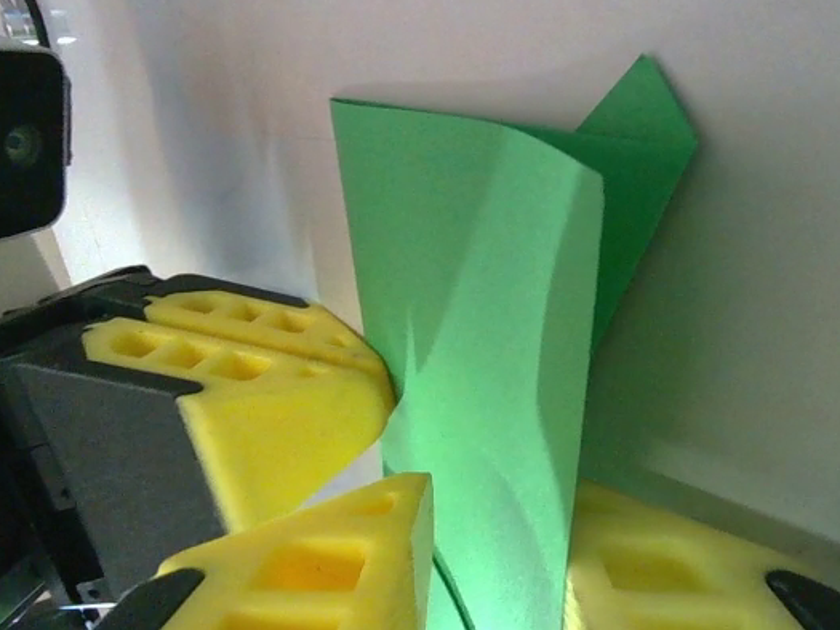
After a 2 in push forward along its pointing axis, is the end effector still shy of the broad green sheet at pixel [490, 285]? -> No
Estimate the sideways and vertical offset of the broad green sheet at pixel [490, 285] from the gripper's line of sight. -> Right 0.0 in and up 1.1 in
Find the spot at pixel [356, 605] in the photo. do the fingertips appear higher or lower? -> Higher
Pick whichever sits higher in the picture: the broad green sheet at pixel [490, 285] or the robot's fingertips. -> The broad green sheet at pixel [490, 285]
